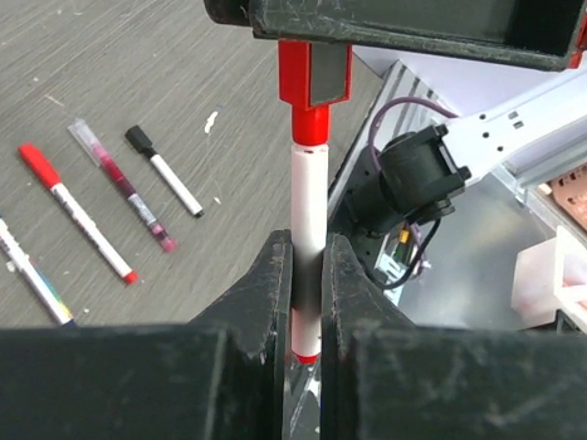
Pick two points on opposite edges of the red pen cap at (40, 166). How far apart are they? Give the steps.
Physical size ≈ 4.1 cm
Opposite edges: (23, 144), (54, 184)
Size in pixels = √((54 − 23)² + (184 − 144)²) = 51 px
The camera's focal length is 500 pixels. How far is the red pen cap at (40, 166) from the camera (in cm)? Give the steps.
Distance from the camera = focal length × physical size / size in pixels = 500 × 4.1 / 51 = 40.2 cm
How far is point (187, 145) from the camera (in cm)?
49.5
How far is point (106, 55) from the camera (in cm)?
48.6
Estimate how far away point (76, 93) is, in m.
0.450
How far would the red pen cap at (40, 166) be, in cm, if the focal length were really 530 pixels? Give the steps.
Distance from the camera = focal length × physical size / size in pixels = 530 × 4.1 / 51 = 42.6 cm
